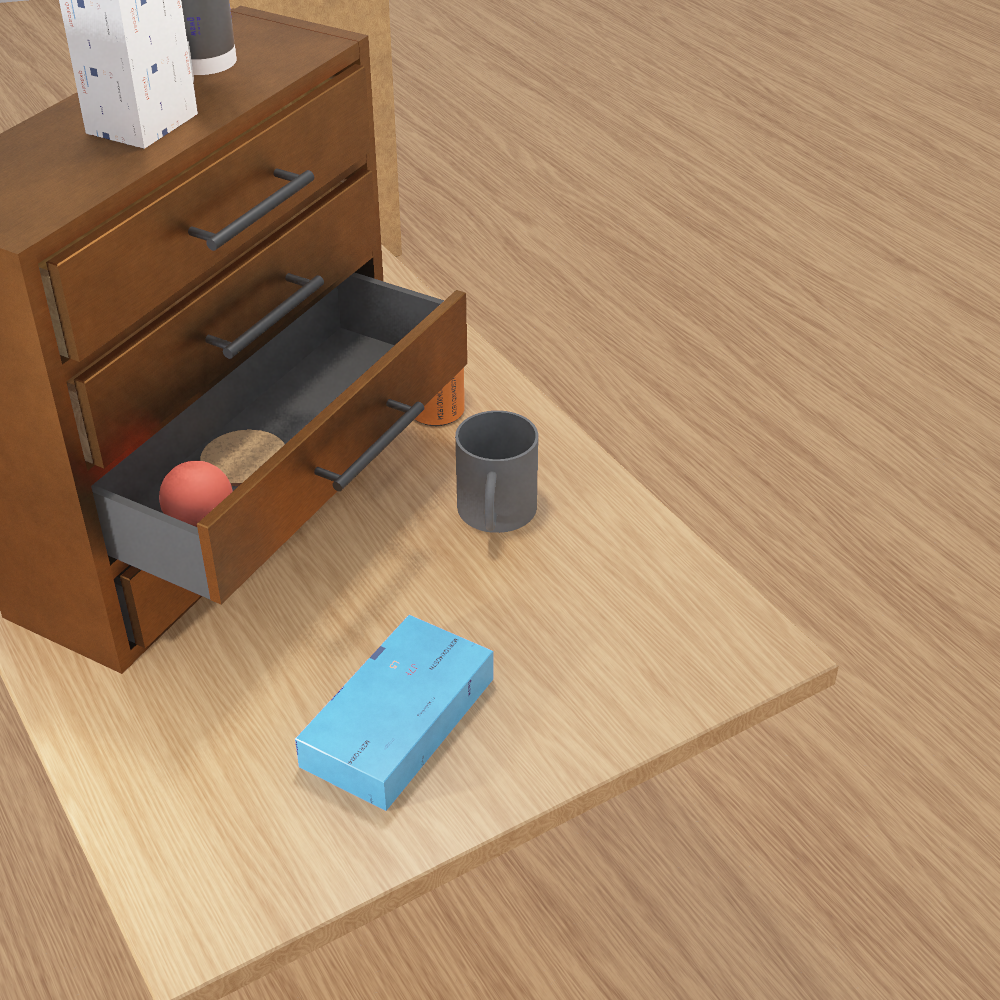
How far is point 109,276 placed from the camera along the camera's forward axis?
116.3cm

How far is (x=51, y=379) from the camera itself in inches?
45.63

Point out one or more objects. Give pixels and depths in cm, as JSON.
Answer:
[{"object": "mug", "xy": [496, 482], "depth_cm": 149.0}, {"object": "ball", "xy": [193, 491], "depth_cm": 129.3}]

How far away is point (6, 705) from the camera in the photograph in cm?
223.3

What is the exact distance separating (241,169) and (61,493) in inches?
12.79

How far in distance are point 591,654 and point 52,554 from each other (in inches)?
20.25

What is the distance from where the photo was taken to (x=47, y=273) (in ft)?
3.705

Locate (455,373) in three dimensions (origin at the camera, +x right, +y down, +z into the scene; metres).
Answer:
(-0.047, -0.135, 1.531)

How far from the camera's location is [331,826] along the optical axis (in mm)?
1241

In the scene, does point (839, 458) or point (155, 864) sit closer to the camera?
point (155, 864)

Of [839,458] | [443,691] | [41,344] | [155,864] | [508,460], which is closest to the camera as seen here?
[41,344]

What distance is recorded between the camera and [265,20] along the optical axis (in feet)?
4.686

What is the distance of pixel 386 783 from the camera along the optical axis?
1.233m

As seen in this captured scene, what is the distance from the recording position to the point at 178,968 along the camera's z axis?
3.729 feet

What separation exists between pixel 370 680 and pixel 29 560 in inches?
13.36

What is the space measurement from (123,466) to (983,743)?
1.422 m

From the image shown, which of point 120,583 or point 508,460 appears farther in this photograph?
point 508,460

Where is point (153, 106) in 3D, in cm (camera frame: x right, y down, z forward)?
(-29.1, -33.1, 120.8)
